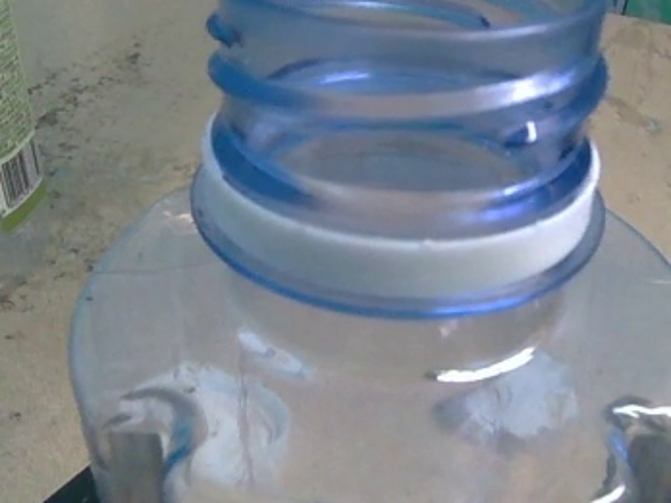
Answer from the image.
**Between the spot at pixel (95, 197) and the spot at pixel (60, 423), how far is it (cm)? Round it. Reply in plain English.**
Somewhere around 13 cm.

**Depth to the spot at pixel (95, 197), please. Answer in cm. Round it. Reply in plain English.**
34 cm or so.

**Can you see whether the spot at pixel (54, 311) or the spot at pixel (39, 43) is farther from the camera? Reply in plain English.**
It's the spot at pixel (39, 43).

